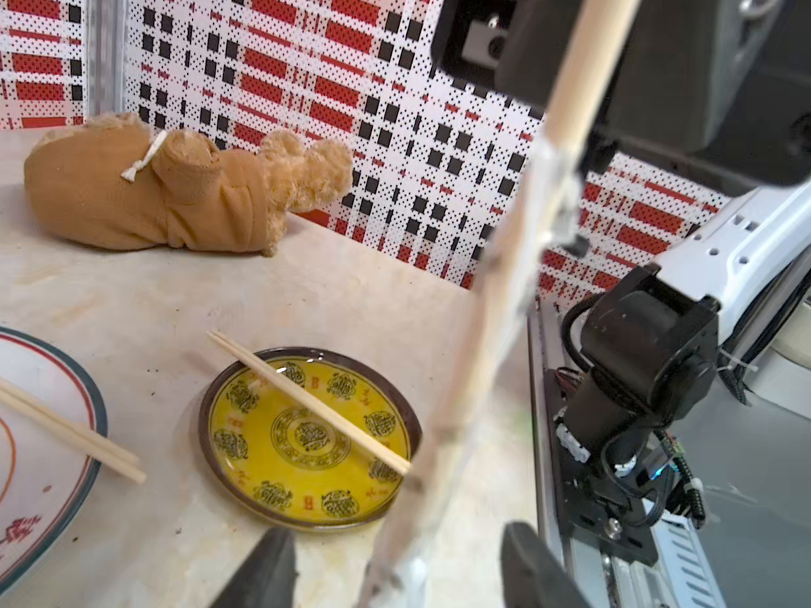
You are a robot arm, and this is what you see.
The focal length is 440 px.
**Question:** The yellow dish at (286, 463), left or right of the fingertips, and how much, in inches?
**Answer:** left: 2.7

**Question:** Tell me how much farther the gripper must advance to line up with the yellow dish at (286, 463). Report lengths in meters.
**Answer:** 0.145

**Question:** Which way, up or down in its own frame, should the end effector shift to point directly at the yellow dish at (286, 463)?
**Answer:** down

